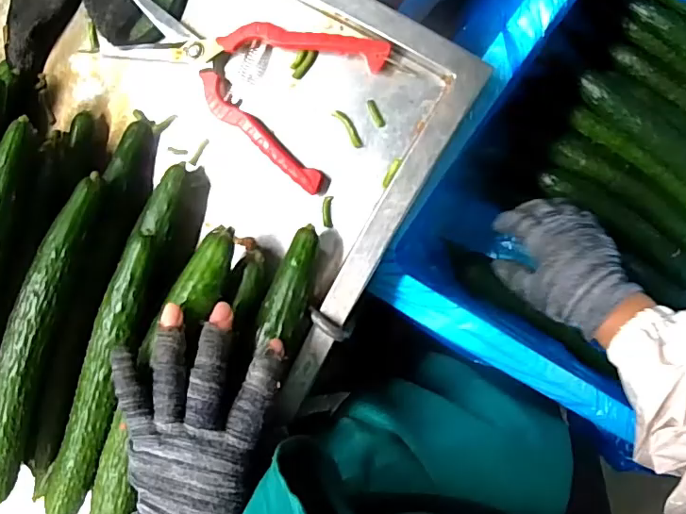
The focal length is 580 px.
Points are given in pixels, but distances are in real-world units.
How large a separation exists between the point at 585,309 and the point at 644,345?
59 millimetres

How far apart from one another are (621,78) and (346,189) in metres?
0.326

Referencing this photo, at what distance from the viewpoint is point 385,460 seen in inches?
13.76

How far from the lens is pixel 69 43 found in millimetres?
414

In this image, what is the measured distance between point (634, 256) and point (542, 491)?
0.312 metres

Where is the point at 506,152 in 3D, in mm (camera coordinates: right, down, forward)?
(163, -109, 569)

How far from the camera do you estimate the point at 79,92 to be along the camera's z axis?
41.6 cm

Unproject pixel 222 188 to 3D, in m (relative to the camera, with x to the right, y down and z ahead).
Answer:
(-0.088, -0.050, 0.413)

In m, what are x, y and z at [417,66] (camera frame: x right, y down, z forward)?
(0.046, -0.130, 0.378)

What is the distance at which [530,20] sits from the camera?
1.290ft

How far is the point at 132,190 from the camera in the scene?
0.393 m

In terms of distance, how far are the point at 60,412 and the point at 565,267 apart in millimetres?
397

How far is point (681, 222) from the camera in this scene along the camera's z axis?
52.4 cm

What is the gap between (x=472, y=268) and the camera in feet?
1.637

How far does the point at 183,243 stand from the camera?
1.318ft

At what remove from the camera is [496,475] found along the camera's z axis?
12.99 inches
